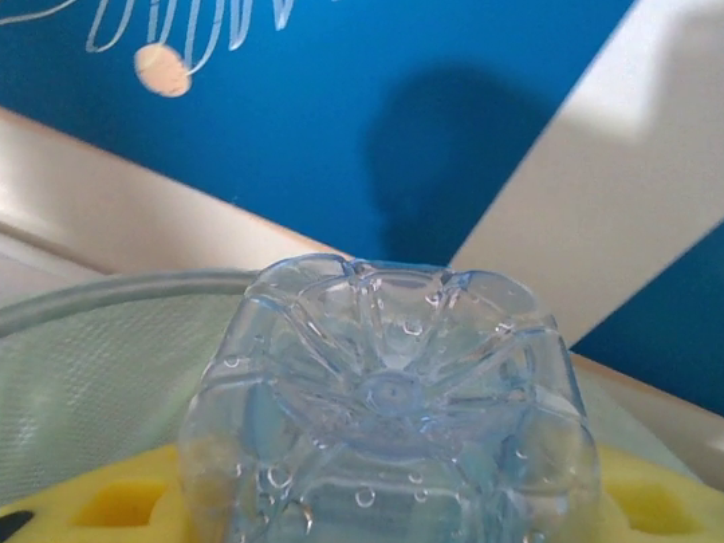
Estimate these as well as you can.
Under 30 centimetres from the camera, the spot at pixel (134, 247)?
Answer: no
What is the distance between the spot at pixel (599, 42) and the spot at pixel (330, 193), measured point to point in cm?
Answer: 18.9
please estimate depth for the spot at pixel (550, 152)
(in cm)
Answer: 30.4
Depth reading at the spot at pixel (709, 209) in cm?
Answer: 30.3
